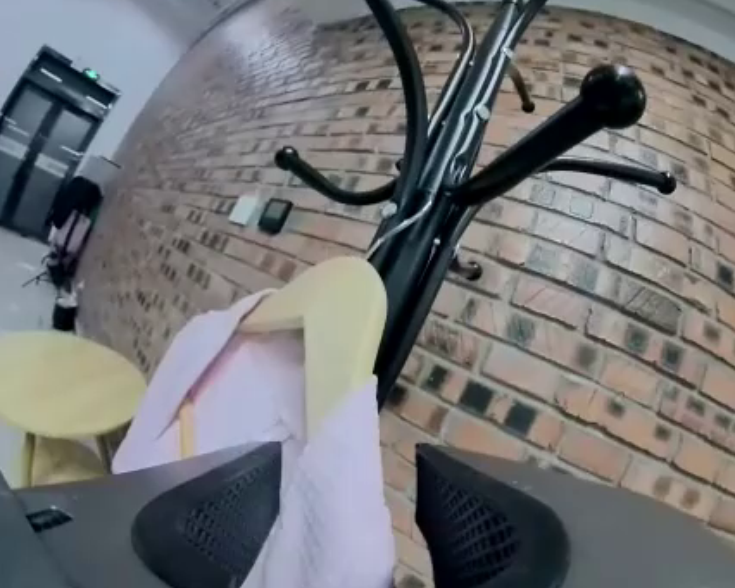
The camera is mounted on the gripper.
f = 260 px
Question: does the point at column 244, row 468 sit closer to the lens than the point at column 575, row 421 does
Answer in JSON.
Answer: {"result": true}

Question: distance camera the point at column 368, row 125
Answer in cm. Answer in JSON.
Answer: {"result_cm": 64.3}

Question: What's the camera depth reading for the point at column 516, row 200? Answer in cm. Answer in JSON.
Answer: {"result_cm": 43.7}

